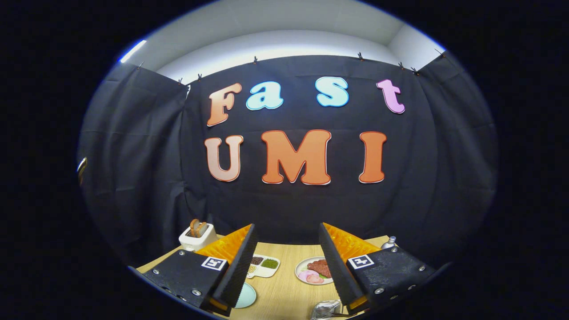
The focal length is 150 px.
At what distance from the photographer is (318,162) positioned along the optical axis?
0.74 metres

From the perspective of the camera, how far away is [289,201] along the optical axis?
0.80 m

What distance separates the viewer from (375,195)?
27.73 inches

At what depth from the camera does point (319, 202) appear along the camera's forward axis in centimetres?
76.5

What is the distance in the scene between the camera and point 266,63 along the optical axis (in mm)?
783

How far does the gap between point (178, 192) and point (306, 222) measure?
96.2 cm

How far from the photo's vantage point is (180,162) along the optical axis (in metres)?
0.91

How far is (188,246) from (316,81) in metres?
1.17

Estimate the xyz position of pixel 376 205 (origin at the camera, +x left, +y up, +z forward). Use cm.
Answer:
(-51.1, -26.2, 70.7)

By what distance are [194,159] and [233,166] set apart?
370mm

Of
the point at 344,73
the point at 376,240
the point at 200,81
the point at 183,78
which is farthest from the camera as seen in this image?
the point at 183,78

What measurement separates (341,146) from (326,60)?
2.292 ft

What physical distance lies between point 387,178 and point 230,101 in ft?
3.69

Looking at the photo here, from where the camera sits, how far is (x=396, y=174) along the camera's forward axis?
66.9cm

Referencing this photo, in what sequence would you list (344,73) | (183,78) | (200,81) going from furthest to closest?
(183,78) > (200,81) > (344,73)

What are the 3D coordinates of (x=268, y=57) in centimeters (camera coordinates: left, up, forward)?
(14.7, 93.7, 78.8)

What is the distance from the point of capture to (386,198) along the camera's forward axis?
691mm

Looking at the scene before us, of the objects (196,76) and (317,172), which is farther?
(196,76)

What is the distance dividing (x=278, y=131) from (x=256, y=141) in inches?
5.46

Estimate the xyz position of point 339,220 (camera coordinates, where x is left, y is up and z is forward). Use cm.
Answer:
(-29.6, -36.1, 75.3)

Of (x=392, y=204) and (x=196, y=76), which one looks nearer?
(x=392, y=204)

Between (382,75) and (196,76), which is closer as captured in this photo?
(382,75)

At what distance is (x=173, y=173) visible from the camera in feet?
2.87
